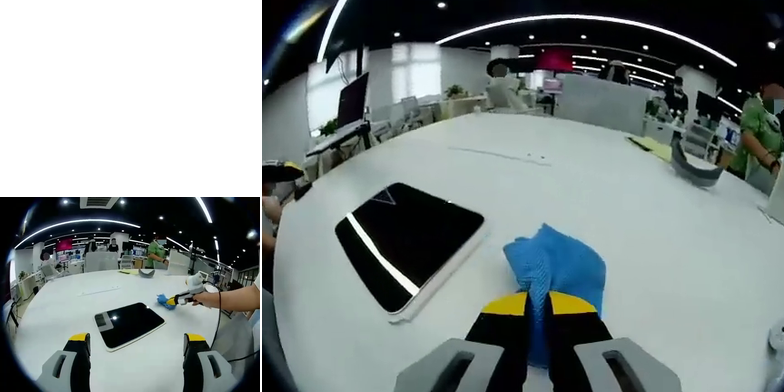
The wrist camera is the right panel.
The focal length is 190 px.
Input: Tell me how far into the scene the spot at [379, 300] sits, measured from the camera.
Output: approx. 11.9 cm
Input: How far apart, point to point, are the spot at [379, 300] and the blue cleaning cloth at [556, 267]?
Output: approx. 16.4 cm
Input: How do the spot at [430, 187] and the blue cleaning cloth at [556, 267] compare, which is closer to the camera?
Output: the blue cleaning cloth at [556, 267]
